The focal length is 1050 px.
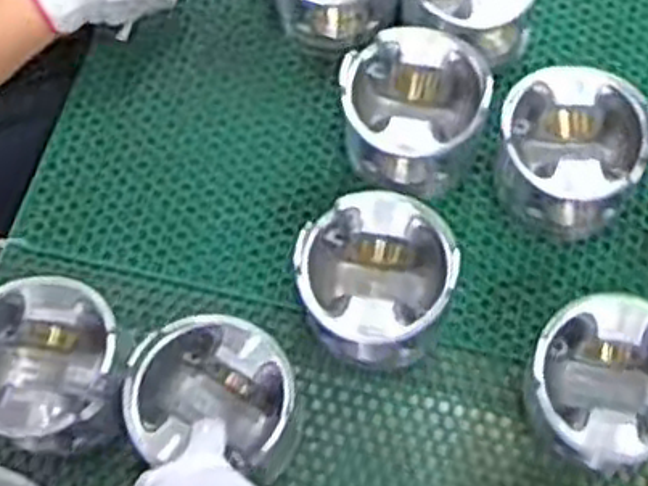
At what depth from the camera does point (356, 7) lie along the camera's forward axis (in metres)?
0.868

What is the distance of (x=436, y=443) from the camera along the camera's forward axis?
2.635ft

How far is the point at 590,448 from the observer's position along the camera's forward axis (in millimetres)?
714

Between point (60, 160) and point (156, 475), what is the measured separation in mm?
319

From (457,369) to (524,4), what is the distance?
29.9 centimetres

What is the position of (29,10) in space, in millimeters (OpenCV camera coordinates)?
(-235, -187, 854)

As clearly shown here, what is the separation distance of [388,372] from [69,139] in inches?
13.11

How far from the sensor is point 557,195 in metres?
0.780

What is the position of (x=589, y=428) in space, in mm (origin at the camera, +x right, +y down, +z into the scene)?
(181, 127, 713)

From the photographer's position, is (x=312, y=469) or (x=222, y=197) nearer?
(x=312, y=469)

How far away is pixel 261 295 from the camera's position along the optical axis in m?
0.842

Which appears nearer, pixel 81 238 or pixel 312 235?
pixel 312 235

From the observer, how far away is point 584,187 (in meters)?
0.778

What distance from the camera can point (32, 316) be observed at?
0.750 metres

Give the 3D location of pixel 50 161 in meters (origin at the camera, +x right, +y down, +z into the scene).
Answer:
(-0.227, -0.068, 0.894)

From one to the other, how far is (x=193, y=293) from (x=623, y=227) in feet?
1.152

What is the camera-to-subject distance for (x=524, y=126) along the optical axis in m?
0.822

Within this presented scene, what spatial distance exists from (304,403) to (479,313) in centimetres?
15.5

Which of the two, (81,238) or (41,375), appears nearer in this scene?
(41,375)

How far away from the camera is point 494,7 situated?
84.7cm

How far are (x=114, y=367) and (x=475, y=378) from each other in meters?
0.274
